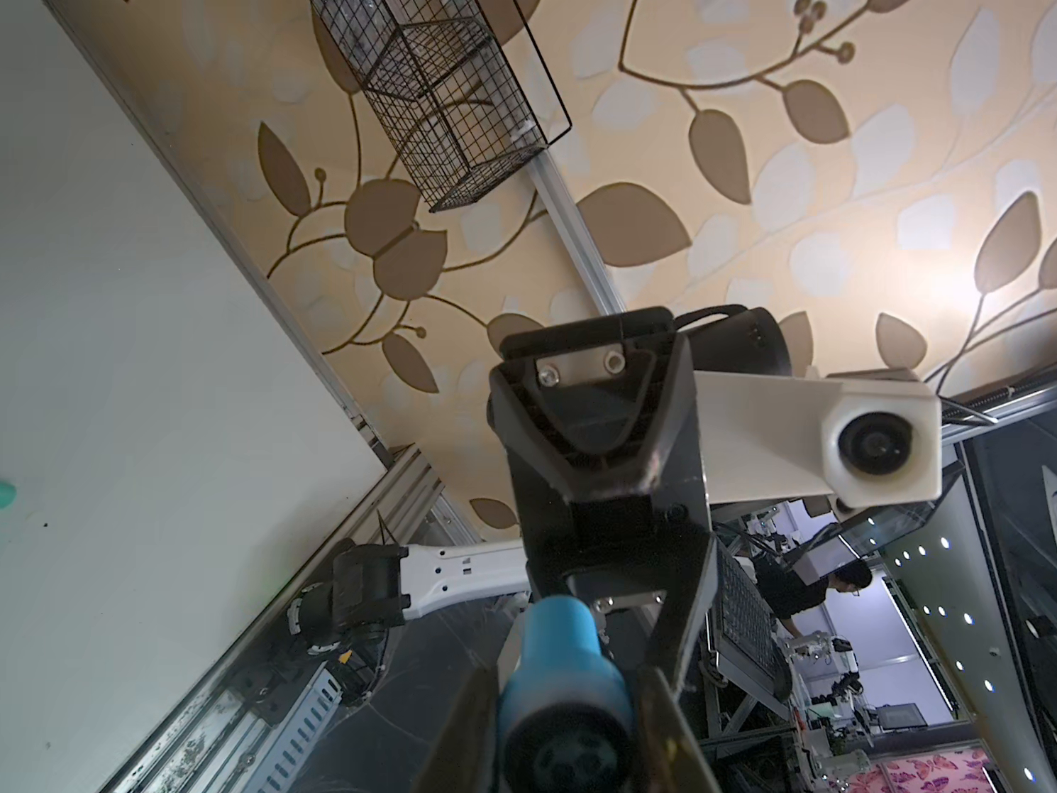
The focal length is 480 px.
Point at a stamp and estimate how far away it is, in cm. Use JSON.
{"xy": [565, 686], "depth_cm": 7.7}
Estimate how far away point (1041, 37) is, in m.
0.46
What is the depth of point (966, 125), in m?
0.49
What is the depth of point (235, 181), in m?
0.67
